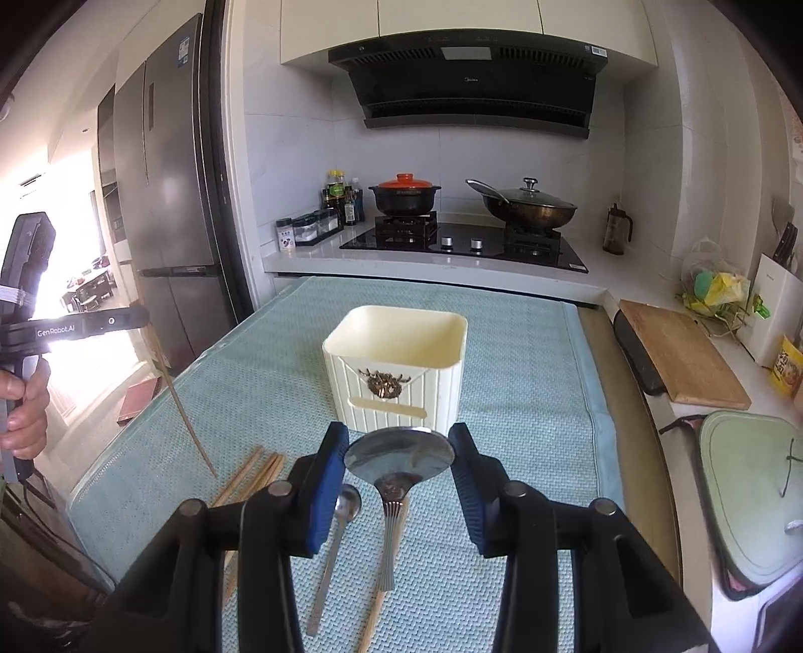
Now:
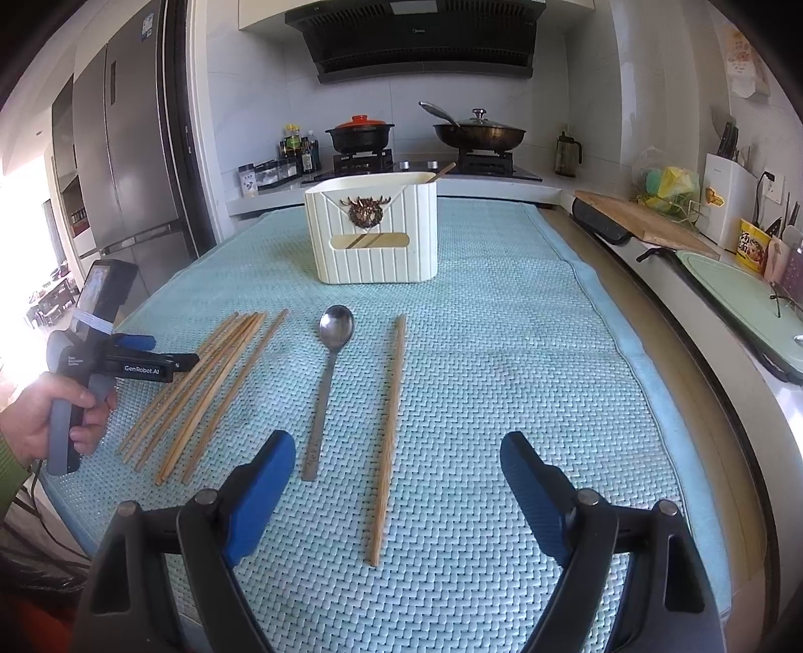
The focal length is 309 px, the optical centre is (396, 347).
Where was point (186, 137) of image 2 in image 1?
[222, 186]
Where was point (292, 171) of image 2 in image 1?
[333, 224]
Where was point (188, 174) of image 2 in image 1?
[223, 224]
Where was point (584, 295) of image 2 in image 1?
[594, 469]
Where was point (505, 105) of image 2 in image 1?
[558, 167]
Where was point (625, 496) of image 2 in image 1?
out of view
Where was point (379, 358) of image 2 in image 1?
[379, 542]
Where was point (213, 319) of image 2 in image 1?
[236, 443]
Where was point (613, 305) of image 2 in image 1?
[619, 482]
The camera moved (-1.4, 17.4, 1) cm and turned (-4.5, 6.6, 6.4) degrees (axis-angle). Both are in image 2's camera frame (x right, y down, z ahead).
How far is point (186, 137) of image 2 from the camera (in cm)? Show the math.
Same point in image 1: (222, 186)
Lens distortion: too large to triangulate
Estimated depth ≈ 62.4 cm
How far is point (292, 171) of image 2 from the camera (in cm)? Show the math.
Same point in image 1: (333, 224)
Lens distortion: too large to triangulate
Estimated depth ≈ 105.6 cm
